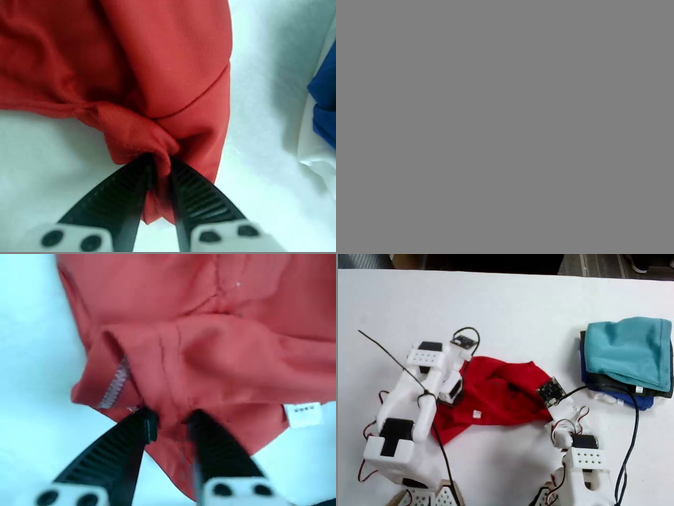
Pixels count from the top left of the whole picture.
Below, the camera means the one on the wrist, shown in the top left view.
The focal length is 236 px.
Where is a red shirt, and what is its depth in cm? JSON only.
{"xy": [157, 63], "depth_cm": 11.1}
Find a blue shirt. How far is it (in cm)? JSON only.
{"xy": [325, 105], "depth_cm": 12.6}
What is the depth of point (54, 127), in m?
0.120
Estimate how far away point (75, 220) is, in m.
0.081
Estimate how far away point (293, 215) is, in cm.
15.8
